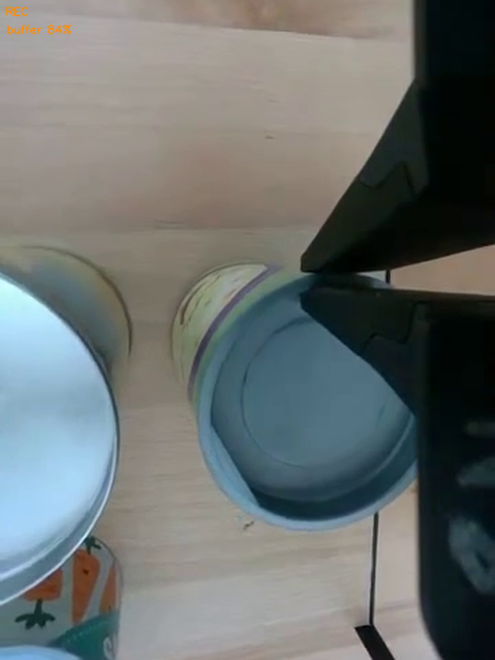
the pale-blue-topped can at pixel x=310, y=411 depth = 111 mm
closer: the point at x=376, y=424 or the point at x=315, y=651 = the point at x=376, y=424
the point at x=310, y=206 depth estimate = 230 mm
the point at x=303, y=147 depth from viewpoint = 224 mm
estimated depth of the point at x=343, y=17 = 216 mm
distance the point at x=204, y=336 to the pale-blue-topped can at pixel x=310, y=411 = 33 mm
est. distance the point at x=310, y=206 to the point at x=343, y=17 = 95 mm
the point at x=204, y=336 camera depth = 114 mm
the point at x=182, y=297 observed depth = 177 mm
